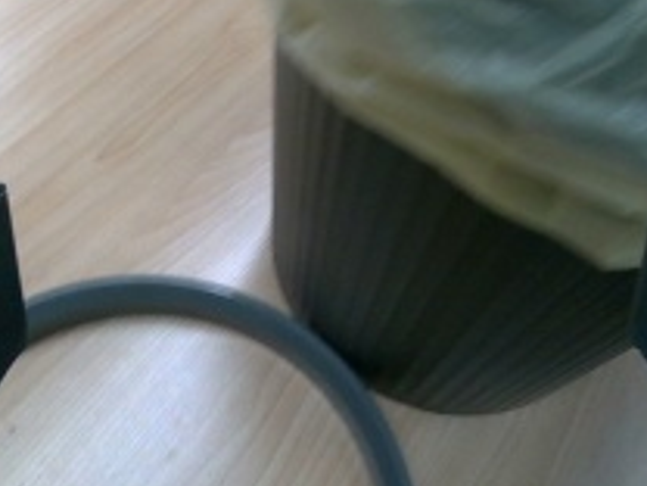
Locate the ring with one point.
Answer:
(337,381)

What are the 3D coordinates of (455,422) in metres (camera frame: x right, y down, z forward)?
(0.066, 0.090, 0.346)

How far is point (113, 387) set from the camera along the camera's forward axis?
332 mm

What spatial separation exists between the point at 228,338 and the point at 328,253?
0.10m

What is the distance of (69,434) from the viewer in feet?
1.04

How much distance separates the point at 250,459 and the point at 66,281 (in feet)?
0.45

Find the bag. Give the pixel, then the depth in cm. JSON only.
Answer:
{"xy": [592, 32], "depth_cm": 10.8}

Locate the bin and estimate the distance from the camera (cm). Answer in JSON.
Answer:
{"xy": [424, 281], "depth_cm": 23.1}

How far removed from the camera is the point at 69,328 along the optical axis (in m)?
0.34

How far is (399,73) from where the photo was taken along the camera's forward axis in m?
0.13

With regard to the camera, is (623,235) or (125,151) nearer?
(623,235)

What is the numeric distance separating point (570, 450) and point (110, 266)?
0.849ft

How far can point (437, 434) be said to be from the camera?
1.121ft

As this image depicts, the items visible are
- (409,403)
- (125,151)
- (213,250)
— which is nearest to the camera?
(409,403)

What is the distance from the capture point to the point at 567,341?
23.8 cm

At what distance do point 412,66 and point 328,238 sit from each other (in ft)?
0.48

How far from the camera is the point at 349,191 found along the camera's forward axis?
22.8 cm

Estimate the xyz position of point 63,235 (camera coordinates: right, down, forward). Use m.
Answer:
(-0.146, -0.004, 0.371)

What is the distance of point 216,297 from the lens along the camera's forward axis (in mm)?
343

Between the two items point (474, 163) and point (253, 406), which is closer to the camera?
point (474, 163)
